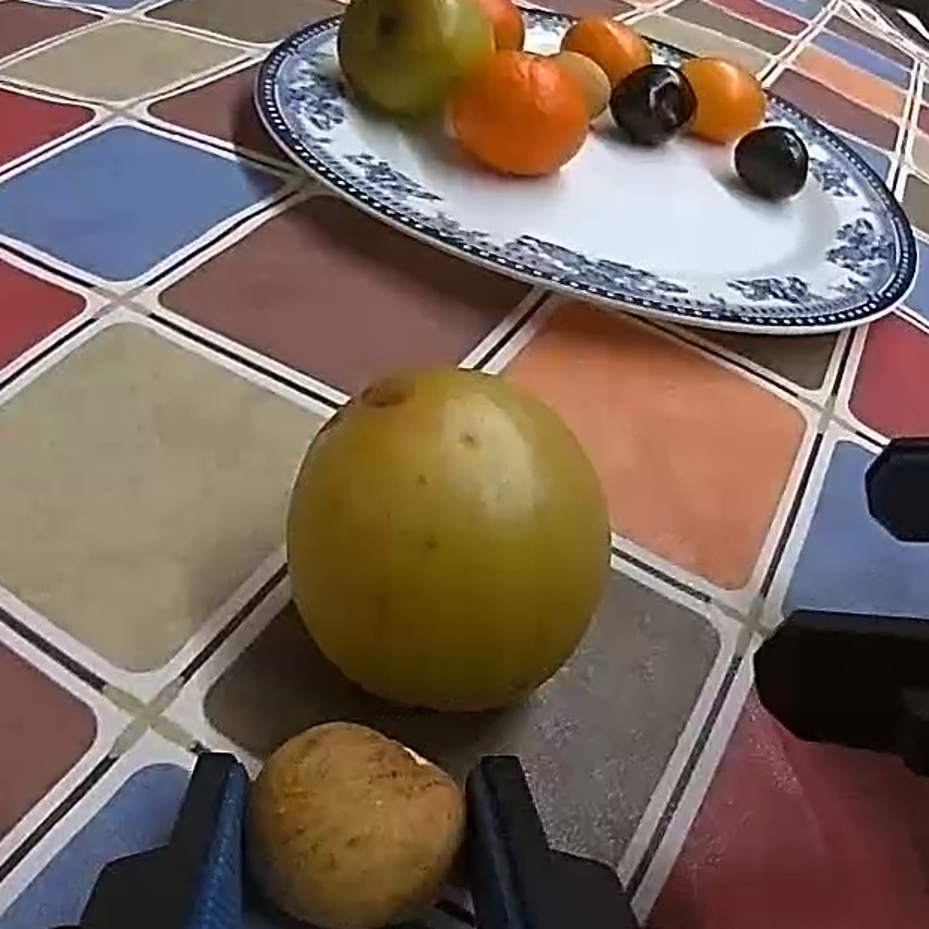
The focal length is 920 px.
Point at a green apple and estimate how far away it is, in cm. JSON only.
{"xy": [412, 29], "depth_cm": 23.9}
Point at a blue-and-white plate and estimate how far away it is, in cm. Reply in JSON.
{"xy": [652, 232], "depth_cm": 23.9}
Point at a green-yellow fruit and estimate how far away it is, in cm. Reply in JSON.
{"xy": [445, 536], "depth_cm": 11.3}
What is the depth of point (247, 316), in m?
0.199
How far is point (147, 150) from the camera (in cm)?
24.5
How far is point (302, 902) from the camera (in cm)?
10.6
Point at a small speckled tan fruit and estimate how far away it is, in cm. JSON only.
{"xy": [353, 826], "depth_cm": 10.3}
